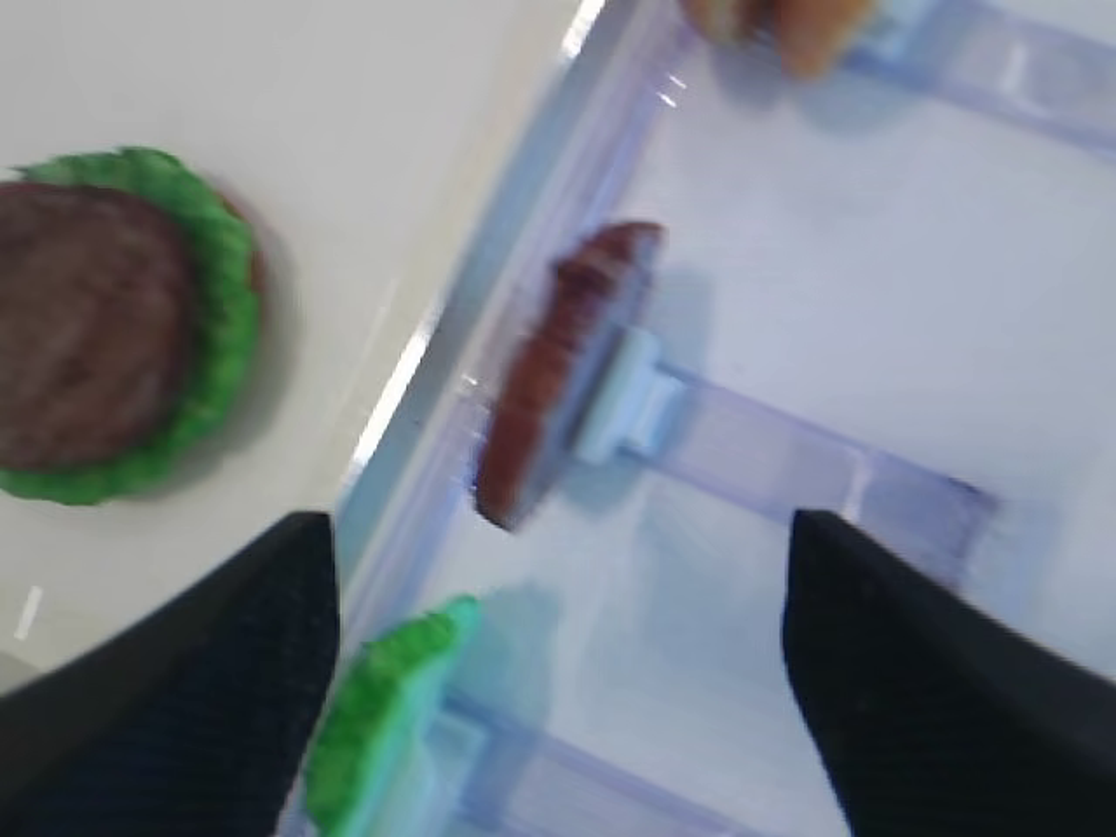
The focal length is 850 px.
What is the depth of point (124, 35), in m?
0.311
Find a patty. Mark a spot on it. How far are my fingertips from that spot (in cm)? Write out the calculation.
Where the fingertips would meet: pixel (559, 566), depth ≈ 12.2 cm
Patty: pixel (98, 292), depth ≈ 25.8 cm
Forward = object depth - fingertip depth = 25.8 - 12.2 = 13.6 cm
Right of the fingertips ≈ -13.9 cm
Down from the fingertips ≈ -5.5 cm
Straight-line distance = √(forward² + right² + down²) = √(13.6² + (-13.9)² + (-5.5)²) = 20.2 cm
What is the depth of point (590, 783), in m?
0.268
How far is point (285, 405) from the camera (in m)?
0.288
